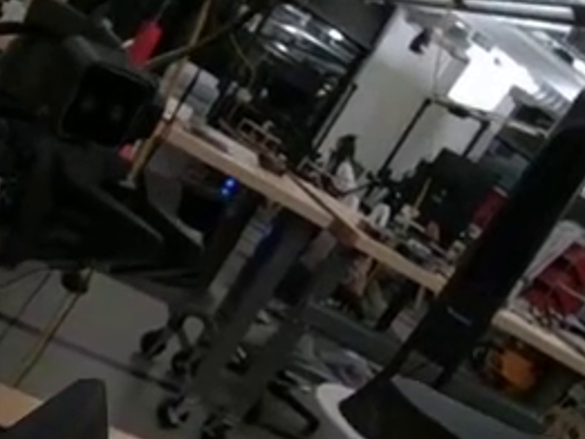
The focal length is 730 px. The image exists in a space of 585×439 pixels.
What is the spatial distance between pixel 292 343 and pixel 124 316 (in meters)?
1.02

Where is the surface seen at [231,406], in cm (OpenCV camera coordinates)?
(-24.4, 74.4, 285.3)

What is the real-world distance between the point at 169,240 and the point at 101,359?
105.11 inches

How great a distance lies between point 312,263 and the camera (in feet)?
9.69

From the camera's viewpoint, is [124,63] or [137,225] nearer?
[137,225]

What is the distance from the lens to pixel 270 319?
9.695 feet

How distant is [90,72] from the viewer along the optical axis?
0.38 meters

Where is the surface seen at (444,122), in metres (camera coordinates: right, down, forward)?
(1.079, -0.699, 5.681)

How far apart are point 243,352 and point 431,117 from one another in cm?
327.9

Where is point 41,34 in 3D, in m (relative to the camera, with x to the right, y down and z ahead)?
(-0.150, -0.110, 0.426)

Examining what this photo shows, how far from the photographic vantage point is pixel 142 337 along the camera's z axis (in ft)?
10.73

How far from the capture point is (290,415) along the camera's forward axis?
343.2cm

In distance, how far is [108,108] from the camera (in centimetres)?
39.4

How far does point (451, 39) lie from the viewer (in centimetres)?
564.5

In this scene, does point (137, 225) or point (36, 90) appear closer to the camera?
point (137, 225)

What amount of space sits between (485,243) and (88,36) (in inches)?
62.63

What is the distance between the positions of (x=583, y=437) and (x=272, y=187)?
4055mm

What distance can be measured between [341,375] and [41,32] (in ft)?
8.43

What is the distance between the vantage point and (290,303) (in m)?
2.93

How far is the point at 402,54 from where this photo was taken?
568.6 centimetres
